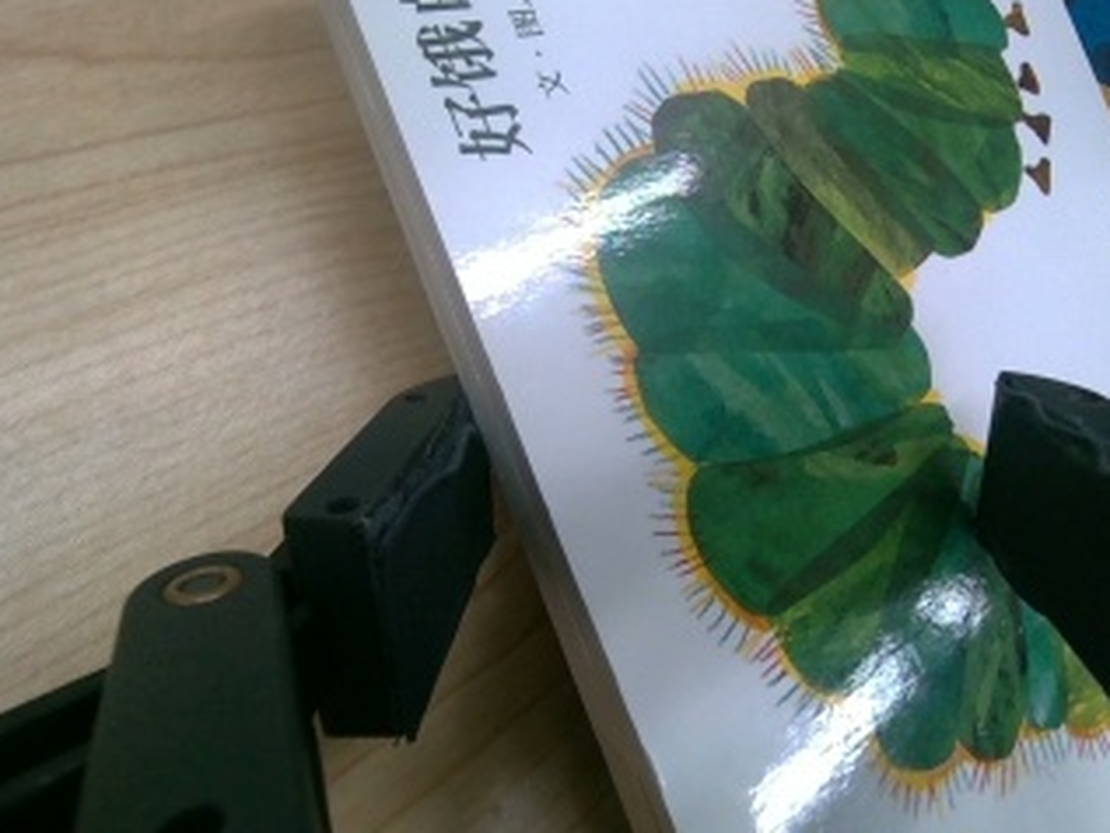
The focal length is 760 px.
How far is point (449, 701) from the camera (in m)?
0.111
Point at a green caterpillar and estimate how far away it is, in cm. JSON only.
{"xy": [807, 180], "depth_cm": 9.5}
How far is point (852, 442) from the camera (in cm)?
8.9
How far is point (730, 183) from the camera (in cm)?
9.0
